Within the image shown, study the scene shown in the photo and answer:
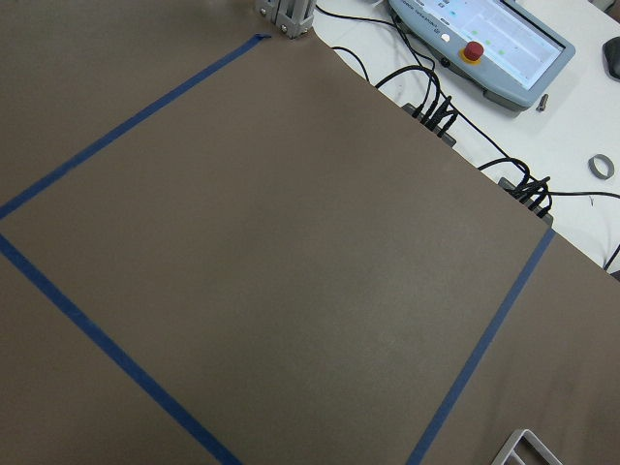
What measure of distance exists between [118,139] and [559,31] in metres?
0.85

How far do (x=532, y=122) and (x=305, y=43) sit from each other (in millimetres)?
419

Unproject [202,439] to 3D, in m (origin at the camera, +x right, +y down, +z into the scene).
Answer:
(-0.082, 0.159, 0.341)

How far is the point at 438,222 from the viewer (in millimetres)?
477

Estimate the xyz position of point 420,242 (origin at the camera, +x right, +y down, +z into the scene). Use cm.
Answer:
(11.3, 1.2, 46.2)

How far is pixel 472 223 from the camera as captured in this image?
0.49 metres

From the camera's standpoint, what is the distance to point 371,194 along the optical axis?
0.47m

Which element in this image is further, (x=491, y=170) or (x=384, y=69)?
(x=384, y=69)

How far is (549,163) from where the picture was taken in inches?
27.63

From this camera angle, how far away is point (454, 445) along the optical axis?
0.38 meters

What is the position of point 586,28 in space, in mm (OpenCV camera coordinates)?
(550, -404, 890)

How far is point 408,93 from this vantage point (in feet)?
2.28

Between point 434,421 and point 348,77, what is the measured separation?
1.257 feet

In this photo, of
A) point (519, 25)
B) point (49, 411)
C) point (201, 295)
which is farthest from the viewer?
point (519, 25)

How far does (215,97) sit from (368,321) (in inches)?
11.08

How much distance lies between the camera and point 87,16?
483mm

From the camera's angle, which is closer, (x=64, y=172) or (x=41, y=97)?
(x=64, y=172)

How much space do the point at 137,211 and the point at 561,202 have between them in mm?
597

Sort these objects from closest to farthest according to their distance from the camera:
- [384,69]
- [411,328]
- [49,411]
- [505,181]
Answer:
[49,411] → [411,328] → [505,181] → [384,69]

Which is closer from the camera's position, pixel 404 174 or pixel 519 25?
pixel 404 174

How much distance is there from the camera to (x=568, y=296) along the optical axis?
1.562 feet

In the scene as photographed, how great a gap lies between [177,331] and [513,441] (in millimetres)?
303

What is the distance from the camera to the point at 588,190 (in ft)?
2.29
